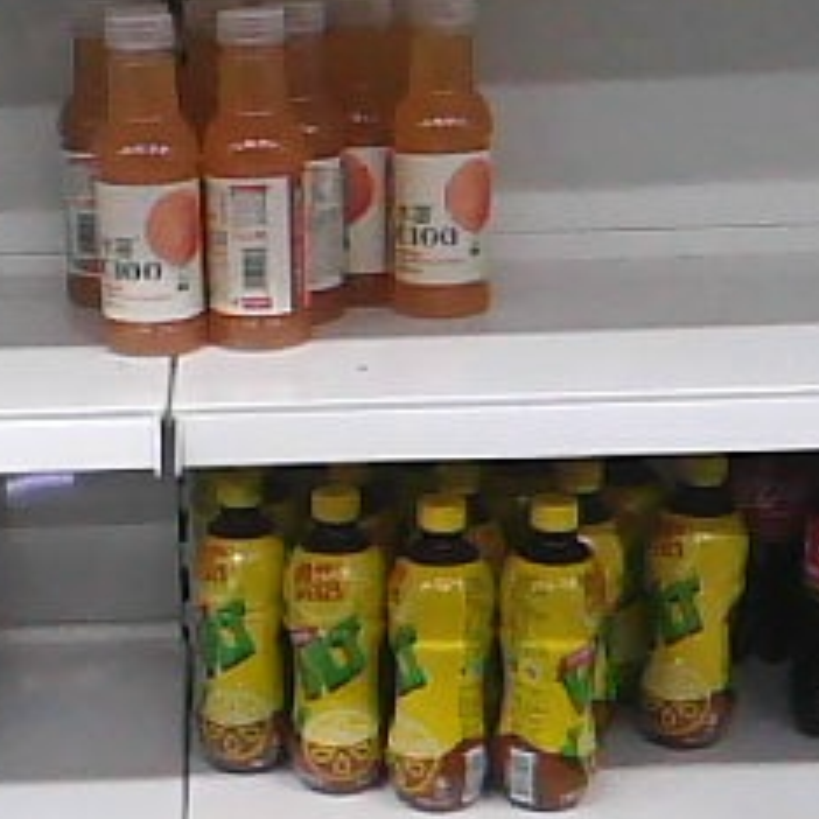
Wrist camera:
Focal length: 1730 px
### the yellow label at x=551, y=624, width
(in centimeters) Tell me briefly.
The true width of the yellow label at x=551, y=624 is 5.6 cm.

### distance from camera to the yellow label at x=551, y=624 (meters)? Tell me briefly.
The yellow label at x=551, y=624 appears at a camera distance of 1.069 m.

